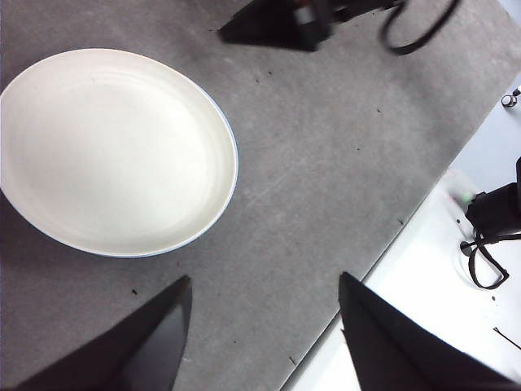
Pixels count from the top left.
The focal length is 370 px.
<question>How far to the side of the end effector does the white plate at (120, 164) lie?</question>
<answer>Left by 5 in</answer>
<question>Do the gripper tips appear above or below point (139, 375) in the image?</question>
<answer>Above</answer>
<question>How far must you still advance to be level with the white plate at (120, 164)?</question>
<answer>9 in</answer>
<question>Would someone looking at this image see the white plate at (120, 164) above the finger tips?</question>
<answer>Yes</answer>
